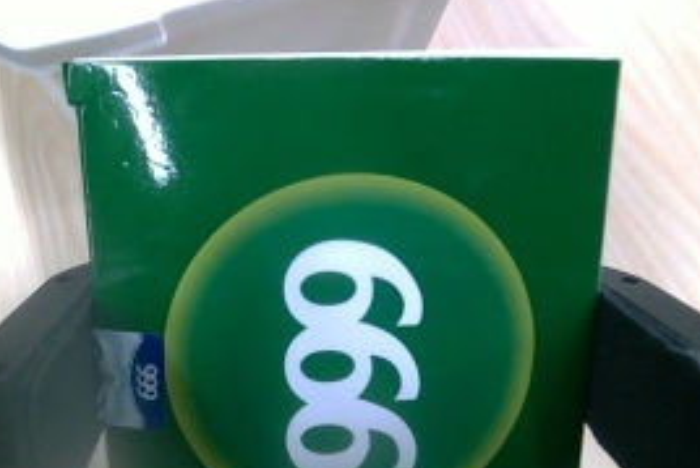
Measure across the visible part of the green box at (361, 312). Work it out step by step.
True size ≈ 7.4 cm
Edges: (95, 312), (591, 312)
Apparent size = 591 - 95 = 496 px
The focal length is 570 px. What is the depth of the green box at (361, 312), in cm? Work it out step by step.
Distance = focal length × true size / apparent size = 570 × 7.4 / 496 = 8.5 cm
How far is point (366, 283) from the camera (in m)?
0.082
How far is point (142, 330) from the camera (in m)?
0.085
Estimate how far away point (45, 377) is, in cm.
7.1
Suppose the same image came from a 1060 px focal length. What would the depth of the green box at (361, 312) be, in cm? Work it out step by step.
Distance = focal length × true size / apparent size = 1060 × 7.4 / 496 = 15.8 cm
